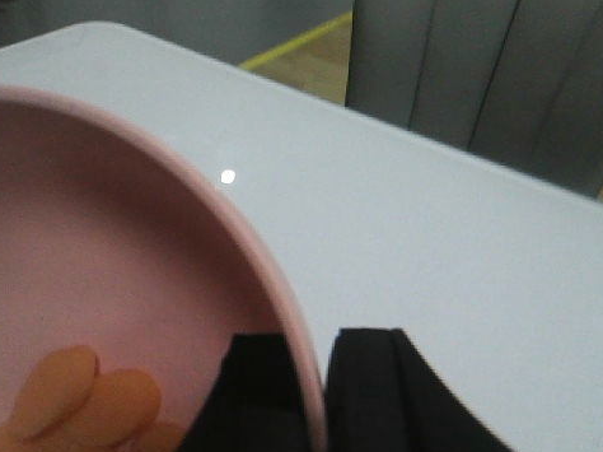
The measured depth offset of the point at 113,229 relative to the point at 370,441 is 2.7 inches.
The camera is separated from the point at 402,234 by 20.4 inches.
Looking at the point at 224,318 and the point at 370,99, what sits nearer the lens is the point at 224,318.
